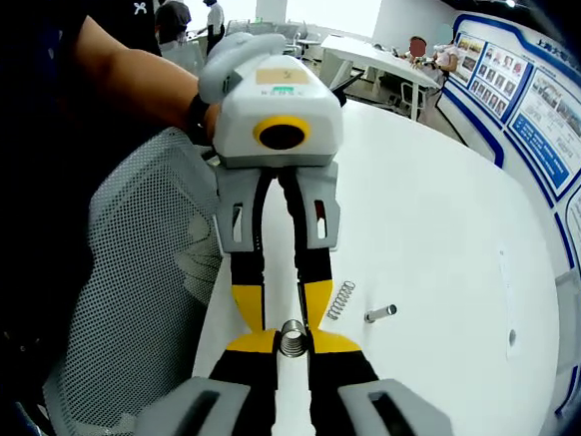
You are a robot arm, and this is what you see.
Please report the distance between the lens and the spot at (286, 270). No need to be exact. roughly 0.27 m
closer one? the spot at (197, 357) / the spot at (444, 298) the spot at (197, 357)
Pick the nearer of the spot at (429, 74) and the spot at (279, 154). the spot at (279, 154)
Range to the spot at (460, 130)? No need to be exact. roughly 2.20 m
